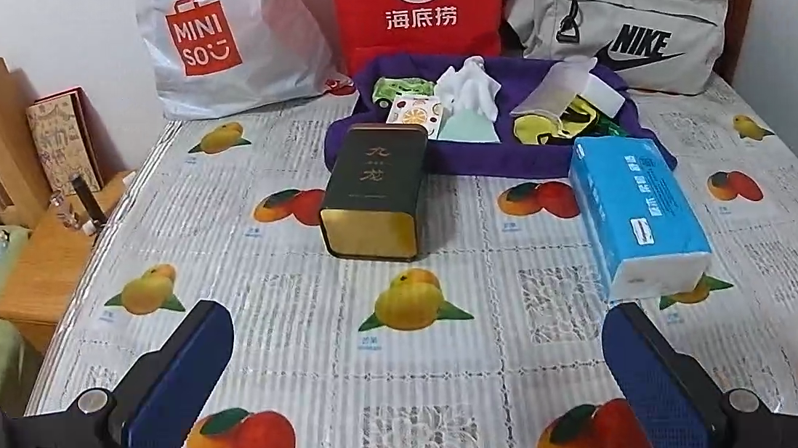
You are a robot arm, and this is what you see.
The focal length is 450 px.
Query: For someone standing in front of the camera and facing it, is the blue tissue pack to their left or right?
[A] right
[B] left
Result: B
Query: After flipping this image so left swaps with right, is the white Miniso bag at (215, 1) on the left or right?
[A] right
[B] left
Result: A
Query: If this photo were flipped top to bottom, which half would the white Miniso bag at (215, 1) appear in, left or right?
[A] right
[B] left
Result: B
